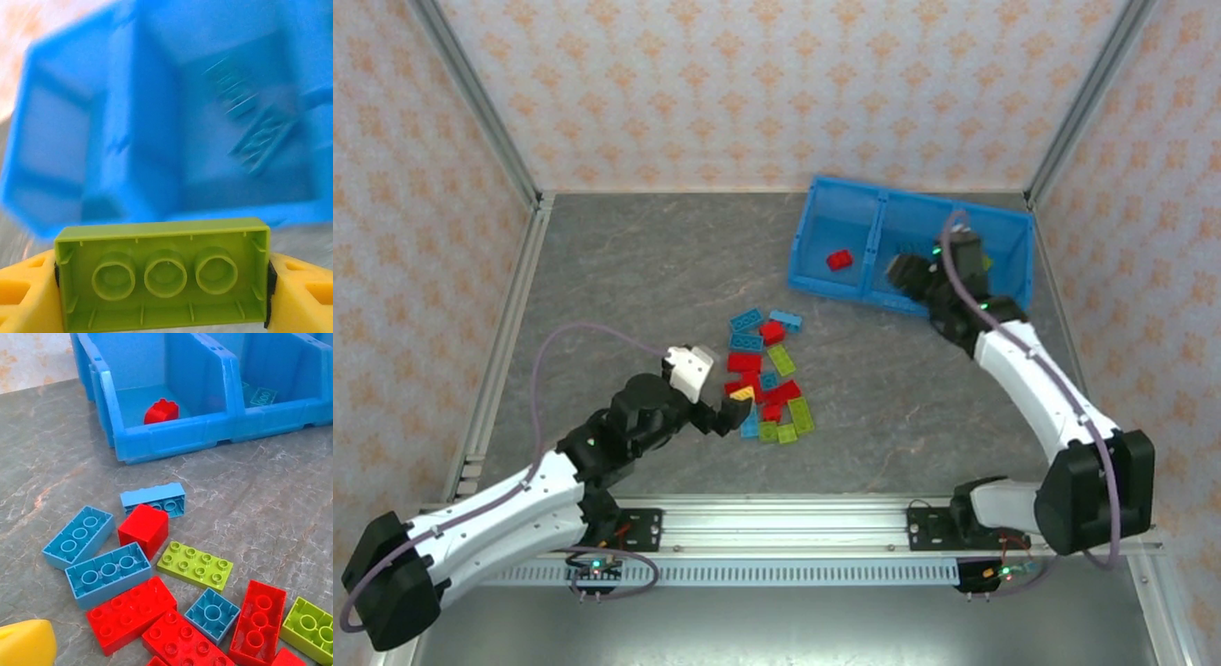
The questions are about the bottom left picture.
Question: Sideways adjustment for the blue bin at (184, 437)?
Answer: Estimate: 3 cm to the left.

Question: What's the distance between the gripper's fingertips and the loose legos at (188, 646)?
Answer: I estimate 14 cm.

Question: Along the approach vector, what's the offset from the TCP to the blue bin at (184, 437)?
Answer: Still 31 cm.

